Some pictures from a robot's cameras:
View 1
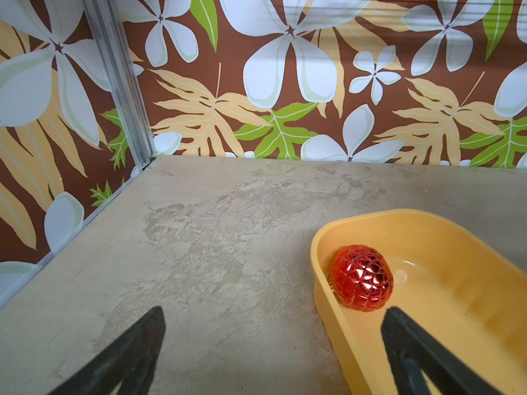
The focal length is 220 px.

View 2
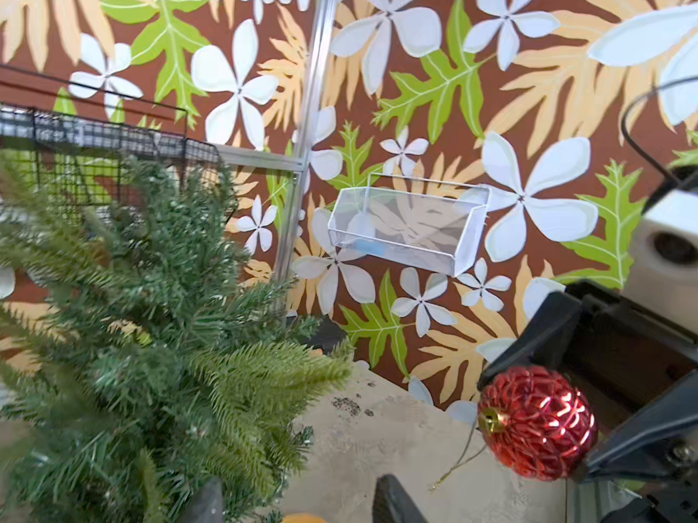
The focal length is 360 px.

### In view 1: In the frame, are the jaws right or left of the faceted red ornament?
left

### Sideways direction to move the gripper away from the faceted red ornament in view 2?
left

